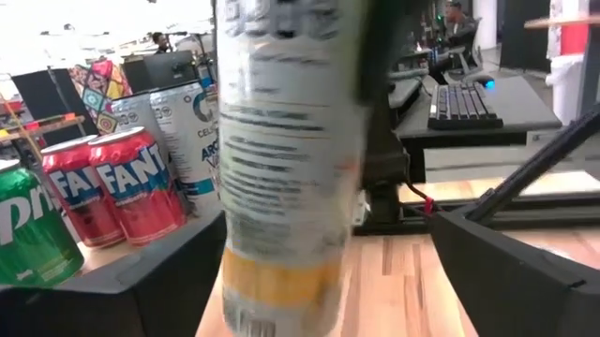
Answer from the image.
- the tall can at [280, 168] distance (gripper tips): 1.1 in.
